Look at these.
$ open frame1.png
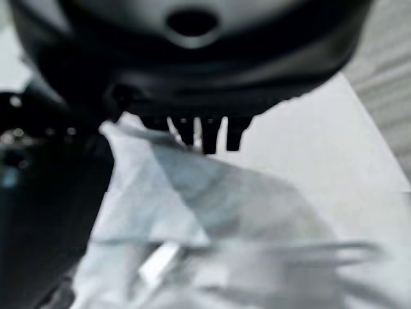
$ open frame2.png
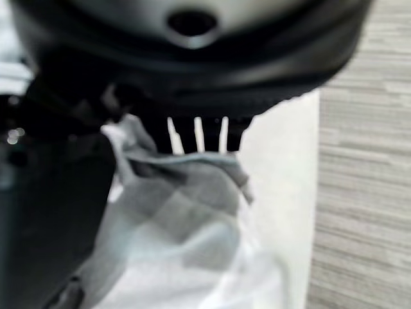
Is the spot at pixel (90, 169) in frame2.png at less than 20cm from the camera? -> yes
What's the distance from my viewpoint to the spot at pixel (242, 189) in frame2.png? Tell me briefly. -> About 14.8cm.
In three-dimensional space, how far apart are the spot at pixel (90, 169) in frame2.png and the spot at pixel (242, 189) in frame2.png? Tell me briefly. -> 10.7cm or so.
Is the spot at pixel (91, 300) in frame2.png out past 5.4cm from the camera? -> yes
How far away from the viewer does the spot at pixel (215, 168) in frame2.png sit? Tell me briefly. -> 12.6cm from the camera.
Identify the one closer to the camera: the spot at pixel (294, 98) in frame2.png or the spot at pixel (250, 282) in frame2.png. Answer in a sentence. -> Pretty sure it's the spot at pixel (294, 98) in frame2.png.
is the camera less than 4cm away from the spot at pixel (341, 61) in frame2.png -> no
